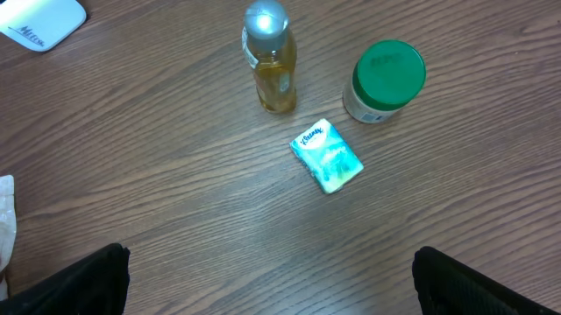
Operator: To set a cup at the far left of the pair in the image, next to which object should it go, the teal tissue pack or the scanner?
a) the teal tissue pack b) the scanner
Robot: b
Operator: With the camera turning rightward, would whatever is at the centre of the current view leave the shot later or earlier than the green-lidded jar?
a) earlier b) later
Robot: a
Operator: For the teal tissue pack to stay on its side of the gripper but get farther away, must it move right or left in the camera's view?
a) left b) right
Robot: b
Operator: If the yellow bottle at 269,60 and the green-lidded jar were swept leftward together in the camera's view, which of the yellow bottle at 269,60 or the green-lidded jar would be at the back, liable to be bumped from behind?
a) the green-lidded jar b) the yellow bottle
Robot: a
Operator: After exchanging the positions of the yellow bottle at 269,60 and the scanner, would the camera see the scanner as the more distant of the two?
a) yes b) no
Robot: b
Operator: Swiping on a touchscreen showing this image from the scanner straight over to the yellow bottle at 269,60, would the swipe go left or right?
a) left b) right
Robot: b
